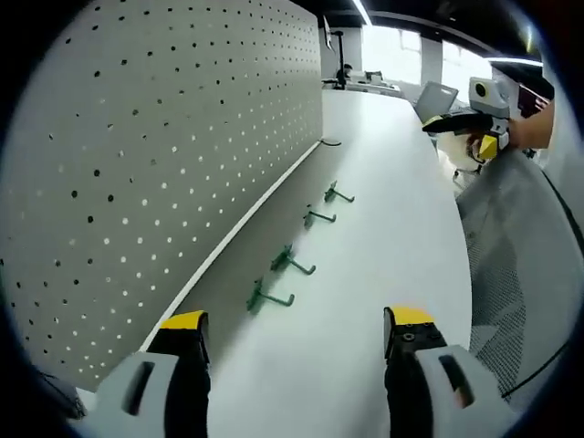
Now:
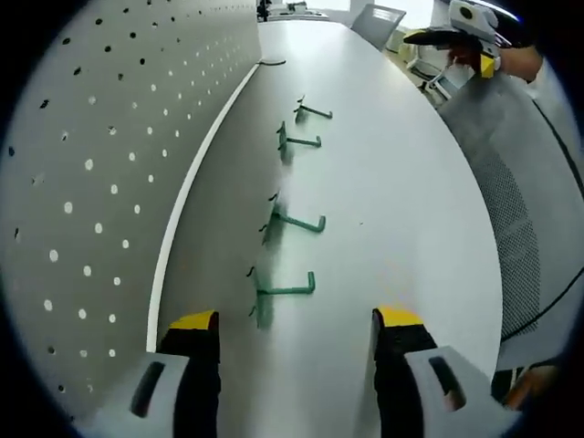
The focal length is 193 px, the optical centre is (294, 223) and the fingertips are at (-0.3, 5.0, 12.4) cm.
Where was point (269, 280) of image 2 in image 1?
[266, 290]
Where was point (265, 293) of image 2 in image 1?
[261, 295]
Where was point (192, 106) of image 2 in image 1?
[239, 177]
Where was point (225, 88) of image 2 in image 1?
[280, 163]
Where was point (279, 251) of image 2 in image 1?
[279, 278]
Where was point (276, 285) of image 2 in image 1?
[270, 293]
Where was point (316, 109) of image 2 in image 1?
[342, 193]
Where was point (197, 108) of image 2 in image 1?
[244, 180]
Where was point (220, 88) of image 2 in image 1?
[274, 163]
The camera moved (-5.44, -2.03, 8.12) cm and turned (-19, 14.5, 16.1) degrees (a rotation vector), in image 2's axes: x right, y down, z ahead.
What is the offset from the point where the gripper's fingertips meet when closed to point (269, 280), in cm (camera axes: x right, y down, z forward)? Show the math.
Match in image 1: (266, 290)
Lens distortion: too large to triangulate
Estimated depth ≈ 13.2 cm
Right of the camera ≈ -1.7 cm
Down from the camera ≈ 4.1 cm
Offset = (right, down, depth) - fingertips = (-1.7, 4.1, 13.2) - (-0.3, 5.0, 12.4) = (-1.4, -0.9, 0.8) cm
Would the fingertips close on that exact spot? maybe
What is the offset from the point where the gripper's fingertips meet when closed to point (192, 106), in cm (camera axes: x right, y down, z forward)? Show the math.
Match in image 1: (239, 177)
Lens distortion: too large to triangulate
Estimated depth ≈ 14.5 cm
Right of the camera ≈ -9.9 cm
Down from the camera ≈ -11.5 cm
Offset = (right, down, depth) - fingertips = (-9.9, -11.5, 14.5) - (-0.3, 5.0, 12.4) = (-9.6, -16.5, 2.1) cm
Would the fingertips close on that exact spot? no
